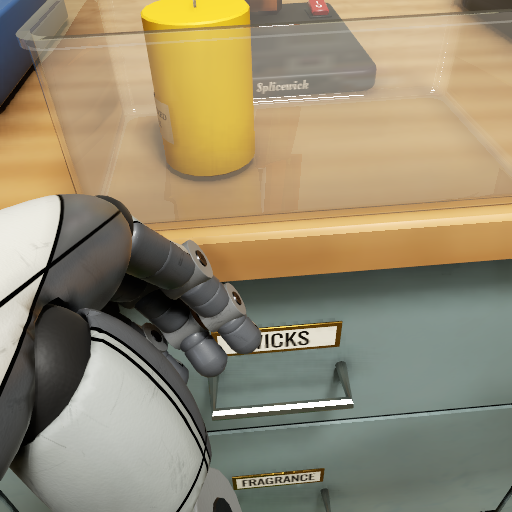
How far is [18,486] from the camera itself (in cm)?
46.9

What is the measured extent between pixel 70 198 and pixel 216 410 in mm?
265

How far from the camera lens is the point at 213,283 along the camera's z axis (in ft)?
0.61

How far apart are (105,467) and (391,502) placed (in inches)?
22.56

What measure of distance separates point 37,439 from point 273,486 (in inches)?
19.19

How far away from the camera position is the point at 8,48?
1.359ft

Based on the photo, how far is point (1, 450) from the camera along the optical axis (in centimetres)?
6.5

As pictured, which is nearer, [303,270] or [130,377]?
[130,377]

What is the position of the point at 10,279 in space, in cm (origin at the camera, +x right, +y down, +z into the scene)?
(-3.9, 0.4, 7.8)

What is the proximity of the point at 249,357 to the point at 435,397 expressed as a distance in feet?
0.58

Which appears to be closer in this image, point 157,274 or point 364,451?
point 157,274

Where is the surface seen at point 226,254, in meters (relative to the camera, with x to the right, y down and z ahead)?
(-0.016, -0.001, 0.271)

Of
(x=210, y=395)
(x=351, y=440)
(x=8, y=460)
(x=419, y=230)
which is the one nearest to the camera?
(x=8, y=460)

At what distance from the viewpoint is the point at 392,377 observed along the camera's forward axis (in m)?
0.40

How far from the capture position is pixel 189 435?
0.302ft

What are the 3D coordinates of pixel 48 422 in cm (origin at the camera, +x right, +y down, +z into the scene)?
(-3.4, 2.7, 7.9)

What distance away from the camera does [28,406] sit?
0.07 m

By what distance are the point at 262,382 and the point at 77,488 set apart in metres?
0.32

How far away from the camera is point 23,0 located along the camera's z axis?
454 mm

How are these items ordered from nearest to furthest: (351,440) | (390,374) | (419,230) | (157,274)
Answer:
(157,274)
(419,230)
(390,374)
(351,440)

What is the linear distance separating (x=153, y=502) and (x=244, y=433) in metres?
0.37

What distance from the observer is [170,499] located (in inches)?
3.48

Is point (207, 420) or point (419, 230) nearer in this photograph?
point (419, 230)
